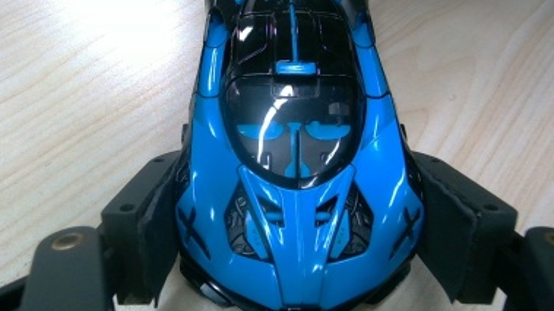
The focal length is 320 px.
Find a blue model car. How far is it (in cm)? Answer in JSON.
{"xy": [298, 208], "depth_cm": 7.1}
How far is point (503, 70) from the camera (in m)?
0.141
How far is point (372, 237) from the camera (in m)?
0.071
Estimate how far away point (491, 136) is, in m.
0.124
